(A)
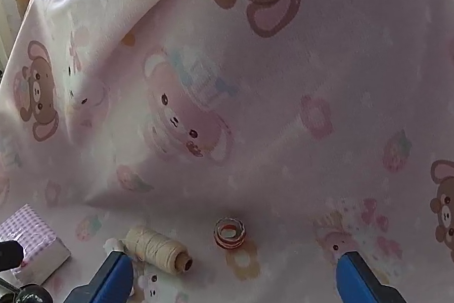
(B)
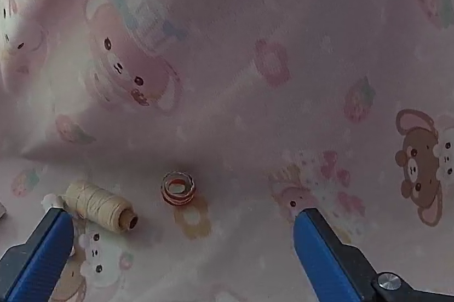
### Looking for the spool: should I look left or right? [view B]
left

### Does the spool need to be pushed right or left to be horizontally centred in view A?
right

